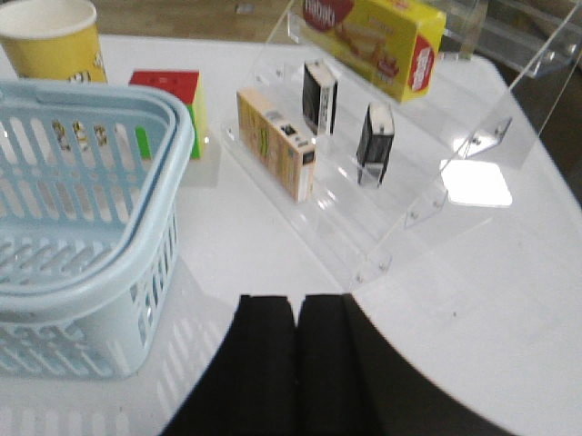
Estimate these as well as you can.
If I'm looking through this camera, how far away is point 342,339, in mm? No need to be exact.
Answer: 97 mm
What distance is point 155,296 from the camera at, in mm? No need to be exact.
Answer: 412 mm
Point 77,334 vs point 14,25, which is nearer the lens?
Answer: point 77,334
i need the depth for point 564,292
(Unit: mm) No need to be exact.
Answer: 485 mm
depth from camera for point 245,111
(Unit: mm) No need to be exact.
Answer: 586 mm
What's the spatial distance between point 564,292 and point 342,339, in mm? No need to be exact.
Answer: 485 mm
